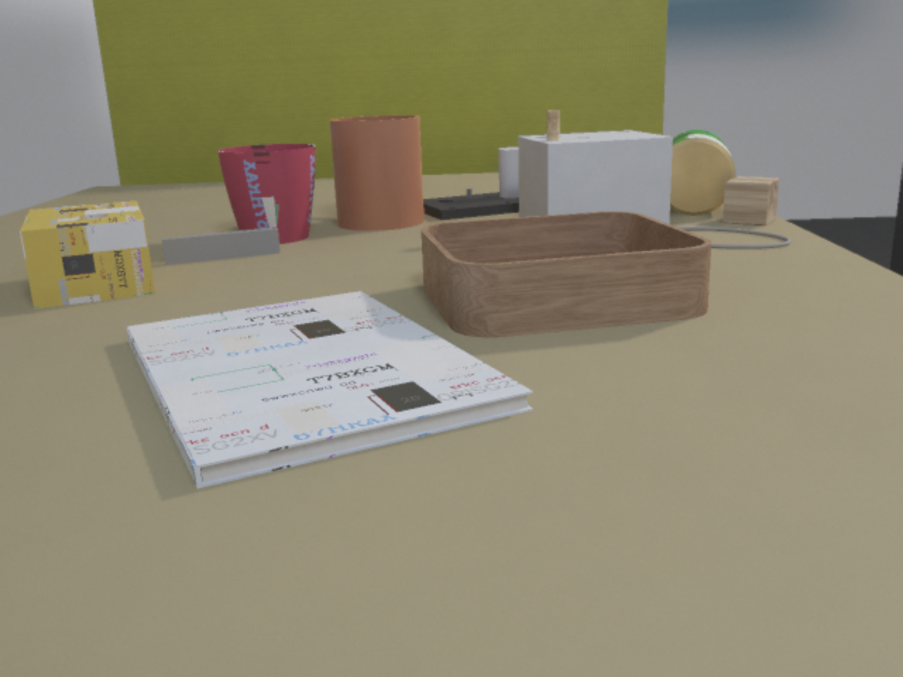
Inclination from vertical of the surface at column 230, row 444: 90°
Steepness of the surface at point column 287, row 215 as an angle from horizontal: 79°
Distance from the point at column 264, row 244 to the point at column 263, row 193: 0.052 m
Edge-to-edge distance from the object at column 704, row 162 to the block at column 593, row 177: 0.012 m
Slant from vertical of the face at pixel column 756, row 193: 0°
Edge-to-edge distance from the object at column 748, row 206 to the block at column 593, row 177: 0.050 m
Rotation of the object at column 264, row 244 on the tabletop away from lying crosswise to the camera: 20°
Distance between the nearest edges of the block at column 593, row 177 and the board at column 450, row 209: 0.034 m
